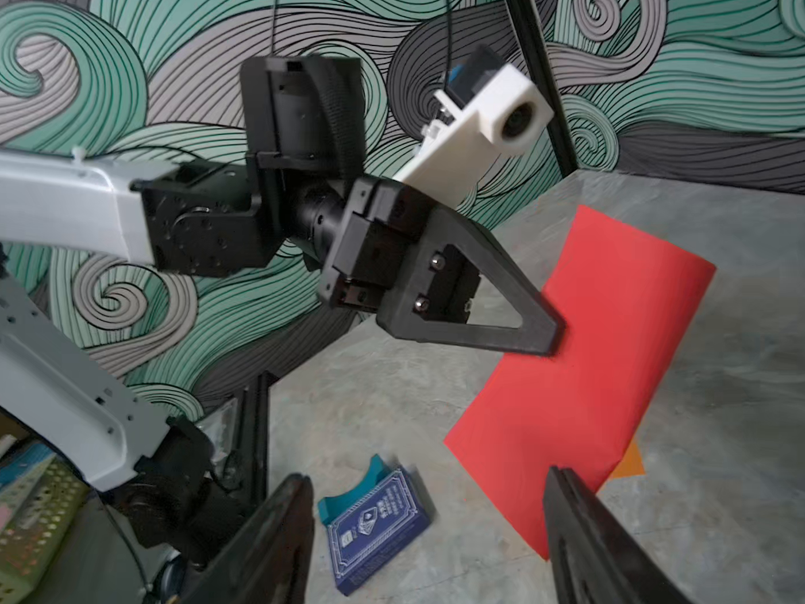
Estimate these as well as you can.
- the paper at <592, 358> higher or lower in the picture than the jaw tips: higher
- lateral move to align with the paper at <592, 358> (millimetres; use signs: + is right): 65
